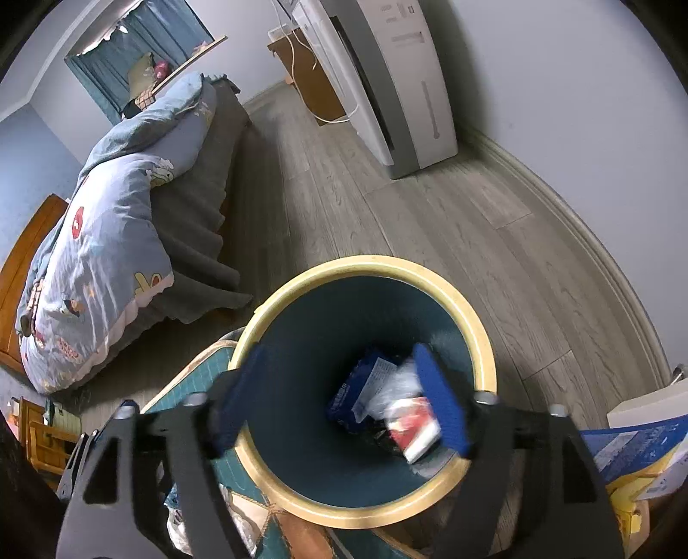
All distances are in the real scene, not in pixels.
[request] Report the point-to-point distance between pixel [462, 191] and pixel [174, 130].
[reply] roughly 839mm
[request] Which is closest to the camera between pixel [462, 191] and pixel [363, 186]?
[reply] Closer: pixel [462, 191]
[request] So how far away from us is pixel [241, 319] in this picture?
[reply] 670mm.
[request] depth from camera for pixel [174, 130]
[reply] Pixel [174, 130] sits about 579mm away.
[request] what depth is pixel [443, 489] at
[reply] Its depth is about 134mm.
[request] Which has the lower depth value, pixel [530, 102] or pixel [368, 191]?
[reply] Pretty sure it's pixel [530, 102].
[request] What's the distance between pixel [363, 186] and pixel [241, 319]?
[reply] Around 516mm, point to point.
